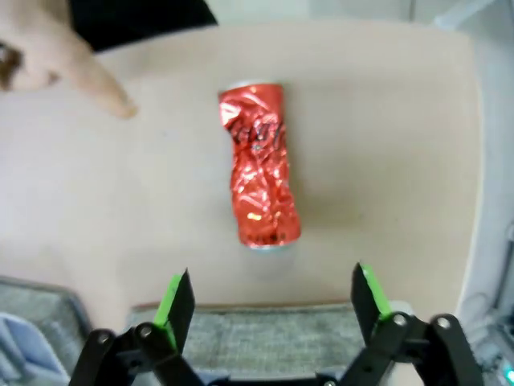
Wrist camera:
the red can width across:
4.2 centimeters
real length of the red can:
11.8 centimeters
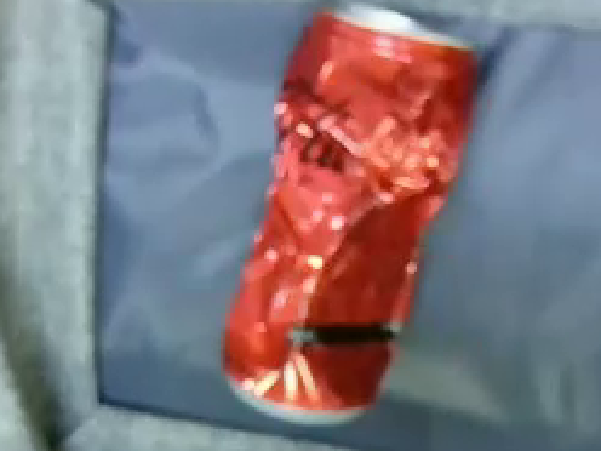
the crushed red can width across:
4.8 centimeters
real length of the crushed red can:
12.1 centimeters
